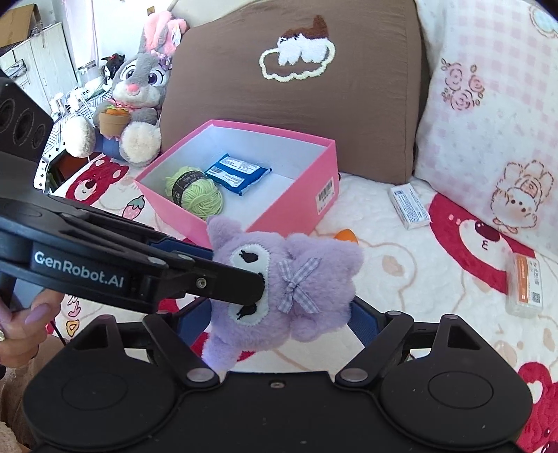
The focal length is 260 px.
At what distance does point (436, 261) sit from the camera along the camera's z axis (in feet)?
1.01

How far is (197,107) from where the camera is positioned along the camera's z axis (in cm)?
49.8

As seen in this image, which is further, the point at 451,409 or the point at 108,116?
the point at 108,116

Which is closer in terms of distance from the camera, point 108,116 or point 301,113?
point 301,113

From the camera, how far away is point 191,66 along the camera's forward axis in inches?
19.21

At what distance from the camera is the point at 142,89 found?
53.6 centimetres

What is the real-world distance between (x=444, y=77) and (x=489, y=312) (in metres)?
0.32

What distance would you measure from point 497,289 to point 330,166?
29.8 cm

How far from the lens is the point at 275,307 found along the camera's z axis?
4.60 inches

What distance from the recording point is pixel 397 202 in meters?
0.36

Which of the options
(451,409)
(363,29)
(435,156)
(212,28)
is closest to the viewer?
(451,409)

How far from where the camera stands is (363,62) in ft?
0.95

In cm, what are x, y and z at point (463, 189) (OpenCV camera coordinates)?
(29.1, -8.1, 32.3)

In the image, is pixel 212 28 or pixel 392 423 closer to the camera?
pixel 392 423

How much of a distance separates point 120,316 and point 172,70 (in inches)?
23.84

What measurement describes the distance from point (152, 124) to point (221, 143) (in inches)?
10.95

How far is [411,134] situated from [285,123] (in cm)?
21.2

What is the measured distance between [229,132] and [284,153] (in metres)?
0.13

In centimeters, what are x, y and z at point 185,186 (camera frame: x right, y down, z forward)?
(-14.9, -8.9, 39.9)

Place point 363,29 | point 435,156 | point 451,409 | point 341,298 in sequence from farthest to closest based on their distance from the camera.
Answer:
point 435,156
point 363,29
point 341,298
point 451,409

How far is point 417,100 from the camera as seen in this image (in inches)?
12.36

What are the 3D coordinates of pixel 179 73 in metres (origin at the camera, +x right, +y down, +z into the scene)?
(-0.241, -0.418, 0.517)

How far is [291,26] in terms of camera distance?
0.33m
